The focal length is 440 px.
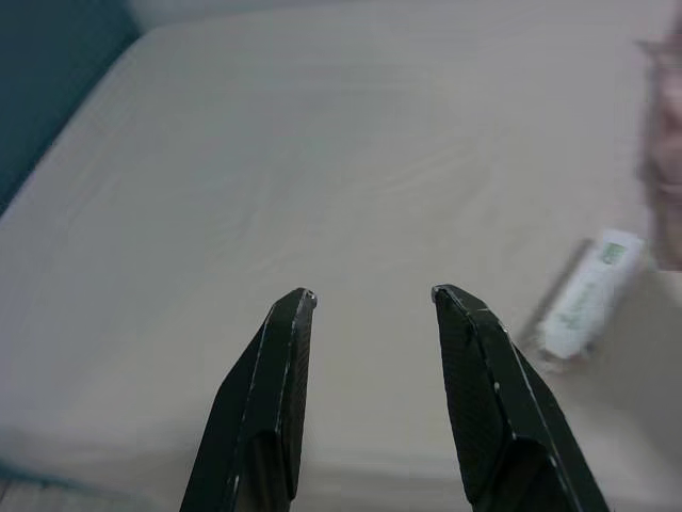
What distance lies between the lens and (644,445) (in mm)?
306

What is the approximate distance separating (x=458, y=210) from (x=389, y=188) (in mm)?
84

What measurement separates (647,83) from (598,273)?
0.339 meters

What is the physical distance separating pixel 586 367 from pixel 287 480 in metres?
0.335

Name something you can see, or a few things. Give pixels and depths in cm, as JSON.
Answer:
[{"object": "tube", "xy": [589, 294], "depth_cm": 33.5}]

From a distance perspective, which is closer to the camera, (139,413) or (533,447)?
(533,447)

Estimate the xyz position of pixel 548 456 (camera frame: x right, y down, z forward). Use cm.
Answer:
(3.0, 2.9, 6.2)

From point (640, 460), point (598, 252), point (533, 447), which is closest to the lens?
point (533, 447)

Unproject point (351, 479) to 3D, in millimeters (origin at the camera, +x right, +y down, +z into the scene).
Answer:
(6, 173, 331)

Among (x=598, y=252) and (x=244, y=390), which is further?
(x=598, y=252)

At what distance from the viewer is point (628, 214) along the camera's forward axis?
41.3 cm

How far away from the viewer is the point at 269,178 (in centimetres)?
54.1

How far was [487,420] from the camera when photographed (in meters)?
0.073

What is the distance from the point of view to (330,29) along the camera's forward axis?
78.2cm

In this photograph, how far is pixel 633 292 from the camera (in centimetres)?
36.5

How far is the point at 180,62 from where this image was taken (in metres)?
0.794

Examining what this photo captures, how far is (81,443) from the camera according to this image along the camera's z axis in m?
0.396

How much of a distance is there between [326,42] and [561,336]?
65.0 centimetres
